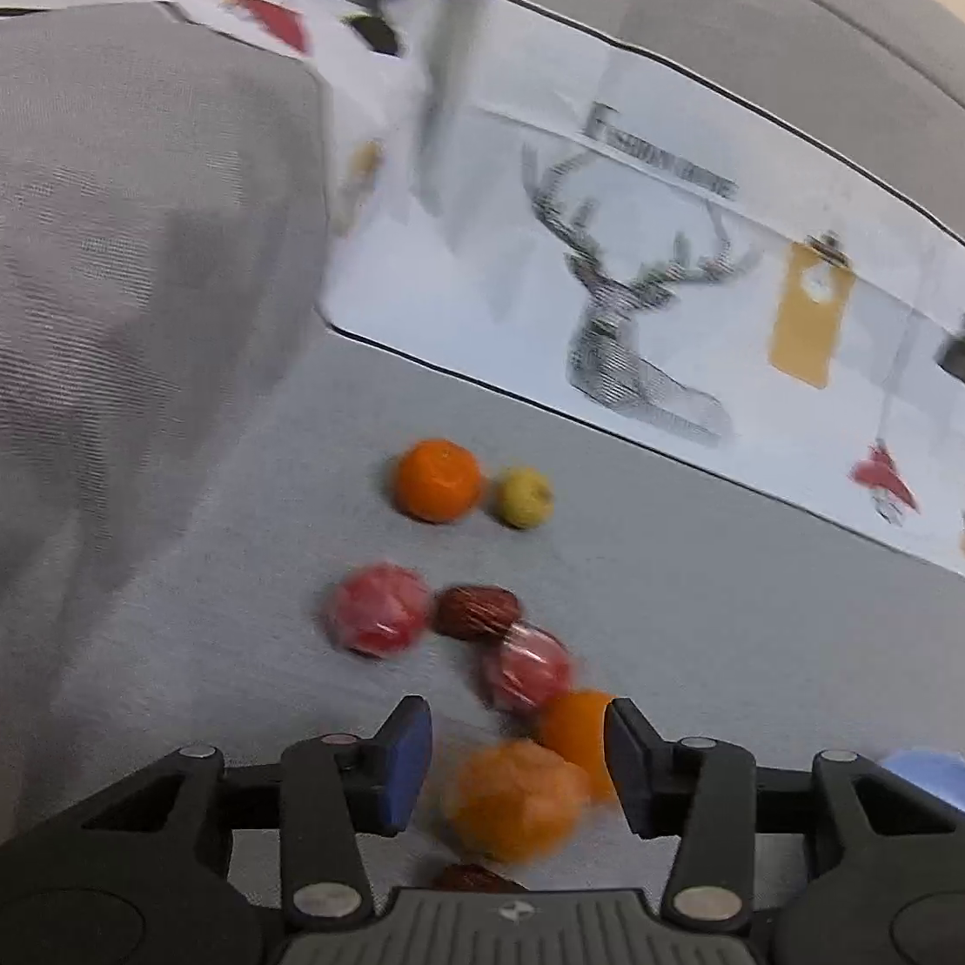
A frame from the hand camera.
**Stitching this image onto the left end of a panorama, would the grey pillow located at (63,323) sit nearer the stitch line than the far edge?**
No.

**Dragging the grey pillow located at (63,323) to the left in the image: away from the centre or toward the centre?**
Away from the centre.

